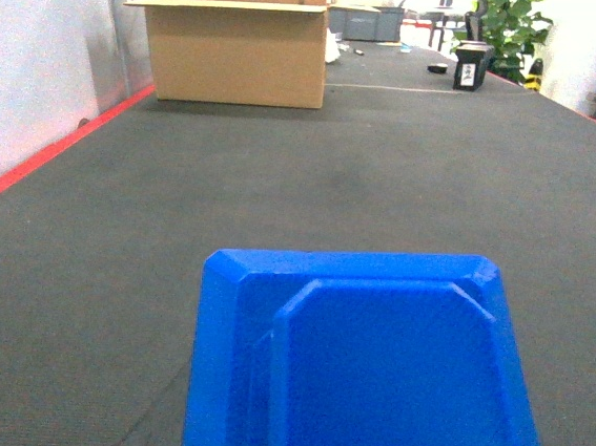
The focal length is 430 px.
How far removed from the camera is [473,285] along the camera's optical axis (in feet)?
0.222

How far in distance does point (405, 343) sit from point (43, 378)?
0.382 metres

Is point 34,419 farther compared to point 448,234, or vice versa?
point 448,234

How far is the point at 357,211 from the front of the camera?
0.643 m

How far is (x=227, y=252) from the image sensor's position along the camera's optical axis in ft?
0.232

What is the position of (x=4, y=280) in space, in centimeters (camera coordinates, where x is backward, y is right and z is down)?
(-45.8, -32.1, 6.4)

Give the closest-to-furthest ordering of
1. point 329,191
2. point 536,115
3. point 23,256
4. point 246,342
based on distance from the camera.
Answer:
point 246,342, point 23,256, point 329,191, point 536,115

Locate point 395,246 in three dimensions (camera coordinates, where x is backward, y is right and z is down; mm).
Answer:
(-558, 128, 31)

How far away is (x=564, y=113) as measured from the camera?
1.282 meters

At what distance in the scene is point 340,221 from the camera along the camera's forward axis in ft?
2.010

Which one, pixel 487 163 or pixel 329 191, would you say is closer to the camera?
pixel 329 191

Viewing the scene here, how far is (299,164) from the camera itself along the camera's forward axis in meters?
0.813

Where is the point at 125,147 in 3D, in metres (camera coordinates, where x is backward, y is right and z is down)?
(-0.860, -0.347, -0.152)

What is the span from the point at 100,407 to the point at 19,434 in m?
0.056

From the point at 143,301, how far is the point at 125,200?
0.260m

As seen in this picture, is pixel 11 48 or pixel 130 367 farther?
pixel 11 48

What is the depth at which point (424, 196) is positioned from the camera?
0.703 metres

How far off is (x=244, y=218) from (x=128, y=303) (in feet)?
0.726

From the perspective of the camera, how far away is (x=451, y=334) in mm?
64

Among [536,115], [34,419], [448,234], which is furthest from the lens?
[536,115]

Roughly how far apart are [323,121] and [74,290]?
777mm

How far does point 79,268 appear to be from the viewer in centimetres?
48.6

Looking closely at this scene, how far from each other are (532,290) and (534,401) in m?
0.171
